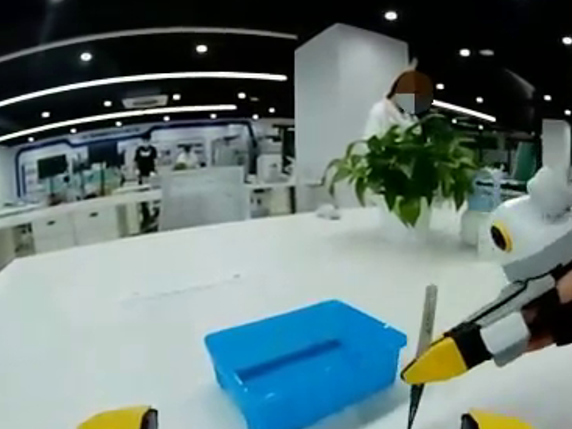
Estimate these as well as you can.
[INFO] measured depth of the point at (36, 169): 393.0 centimetres
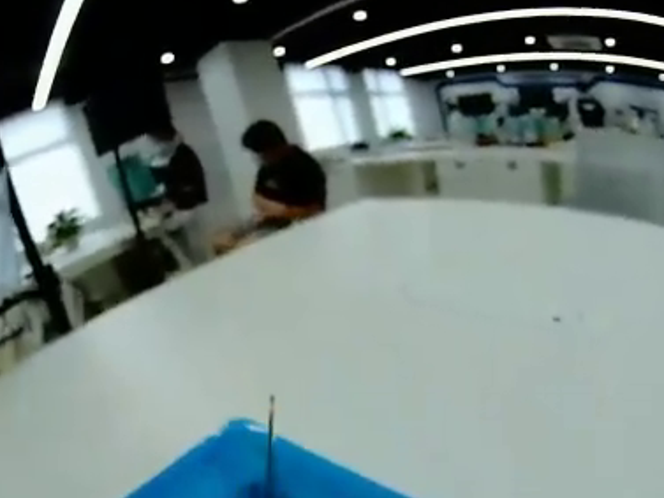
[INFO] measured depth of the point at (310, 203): 204.6 centimetres
